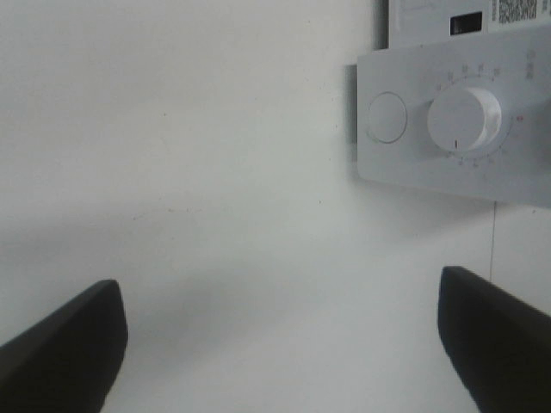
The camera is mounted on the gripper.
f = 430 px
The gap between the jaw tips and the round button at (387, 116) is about 8.6 inches.
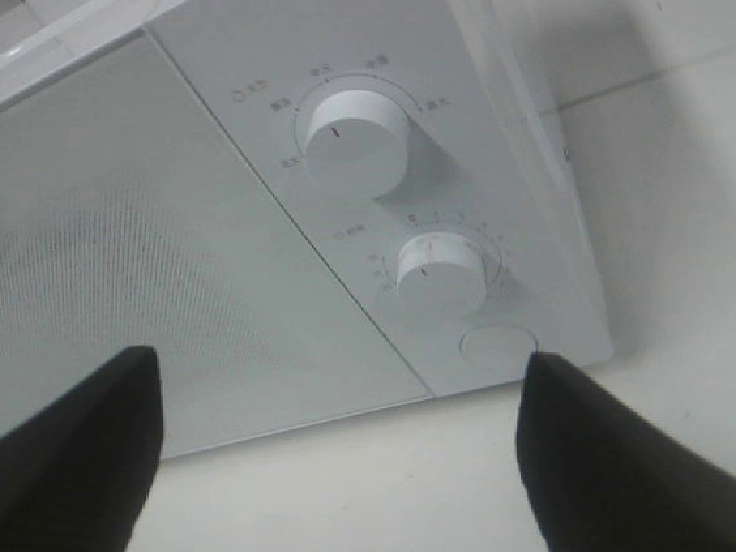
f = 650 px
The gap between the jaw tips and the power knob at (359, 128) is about 4.6 inches.
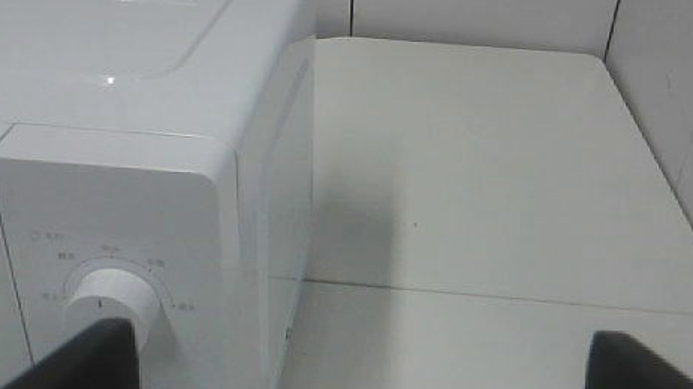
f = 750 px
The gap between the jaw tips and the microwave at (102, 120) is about 9.4 inches.
